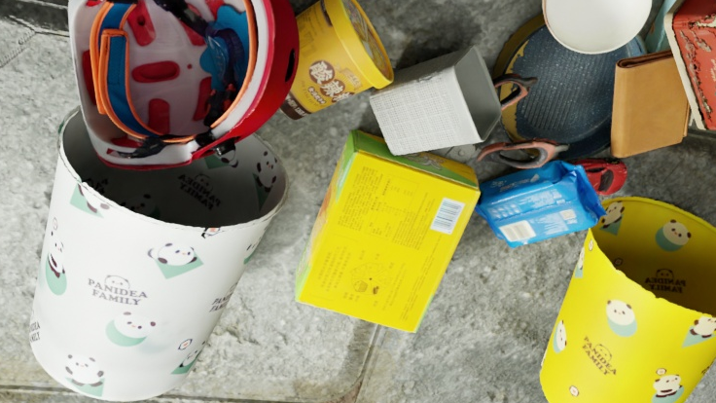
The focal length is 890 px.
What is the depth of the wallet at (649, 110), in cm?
107.1
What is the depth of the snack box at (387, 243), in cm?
105.2
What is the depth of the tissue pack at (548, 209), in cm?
111.0
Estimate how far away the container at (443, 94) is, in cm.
99.0
